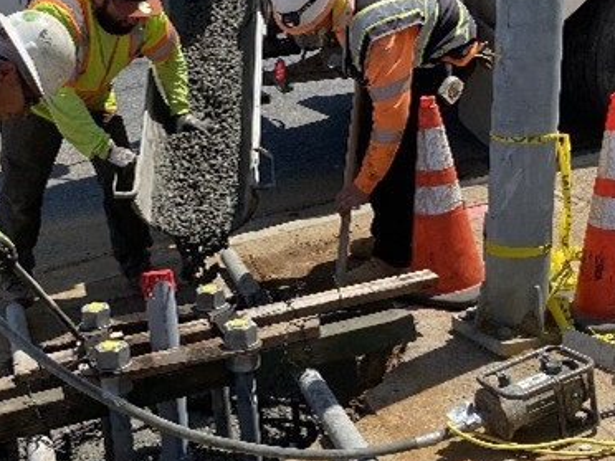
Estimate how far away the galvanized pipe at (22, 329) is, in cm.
479.3
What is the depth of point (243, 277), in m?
4.938
